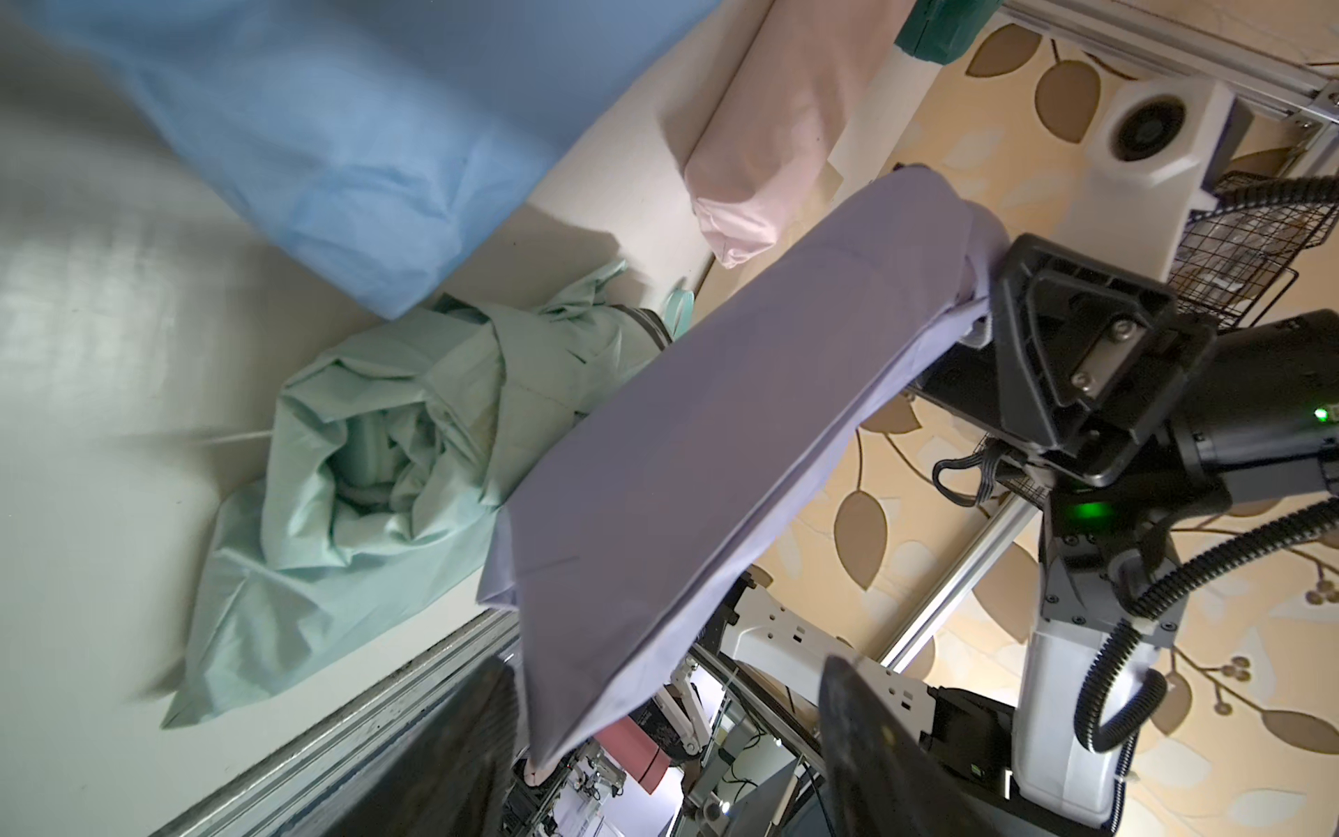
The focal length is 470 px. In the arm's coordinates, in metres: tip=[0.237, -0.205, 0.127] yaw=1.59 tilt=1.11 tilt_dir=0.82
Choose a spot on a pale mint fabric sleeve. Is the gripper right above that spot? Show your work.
Pale mint fabric sleeve: pixel (420, 416)
Where the gripper would land: (464, 513)
Gap right in the image ≈ 0.010 m (measured in the arm's xy plane; from this camera angle, the point appears left of the landing spot)
Gap up in the image ≈ 0.010 m
Image right, in the arm's axes = (cos(yaw), sin(yaw)) = (cos(1.59), sin(1.59)) = (-0.019, 1.000)
Image up, in the arm's axes = (-sin(yaw), cos(yaw)) = (-1.000, -0.019)
Move = gap right · image right + gap up · image up = 0.010 · (-0.019, 1.000) + 0.010 · (-1.000, -0.019) = (-0.010, 0.010) m
Target = tip + move = (0.237, -0.205) + (-0.010, 0.010) = (0.227, -0.195) m
Distance to move = √((-0.010)² + 0.010²) = 0.014 m
Lined up (within 0.02 m)? 0.014 < 0.02, so yes
